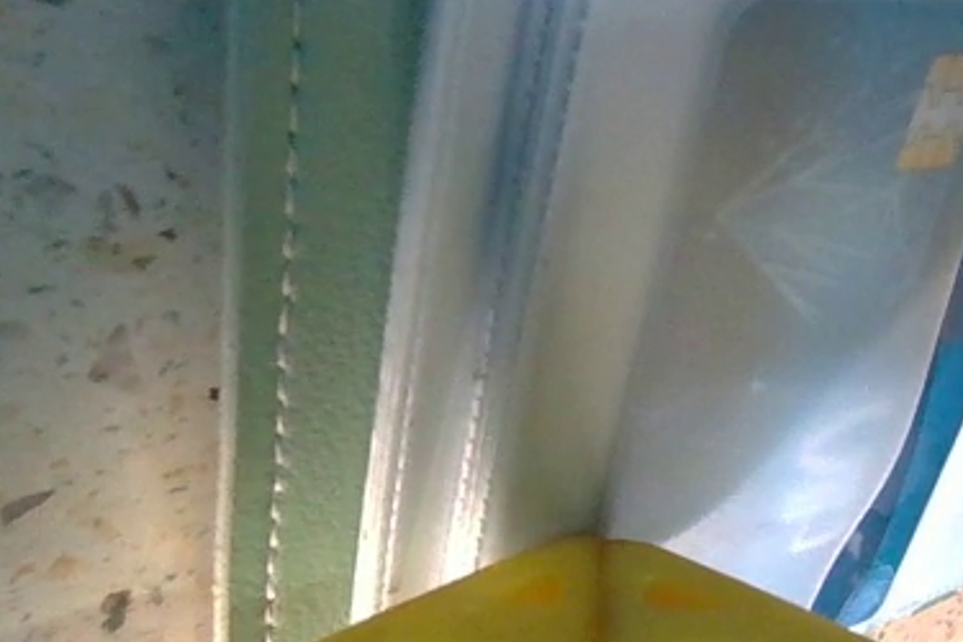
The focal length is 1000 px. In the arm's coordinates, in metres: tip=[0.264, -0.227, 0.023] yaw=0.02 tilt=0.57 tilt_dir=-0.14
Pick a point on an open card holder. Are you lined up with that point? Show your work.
Open card holder: at (265, 260)
Spot straight below the gripper: (532, 509)
Error right in the image ≈ -0.021 m
Error up in the image ≈ 0.040 m
Image right, in the arm's axes = (cos(yaw), sin(yaw)) = (cos(0.02), sin(0.02)) = (1.000, 0.020)
Image up, in the arm's axes = (-sin(yaw), cos(yaw)) = (-0.020, 1.000)
Move = error right × image right + error up × image up = -0.021 × (1.000, 0.020) + 0.040 × (-0.020, 1.000) = (-0.022, 0.040) m
Target = tip + move = (0.264, -0.227) + (-0.022, 0.040) = (0.242, -0.187) m
Distance to move = √((-0.022)² + 0.040²) = 0.046 m
Lined up (within 0.02 m)? 0.046 ≥ 0.02, so no
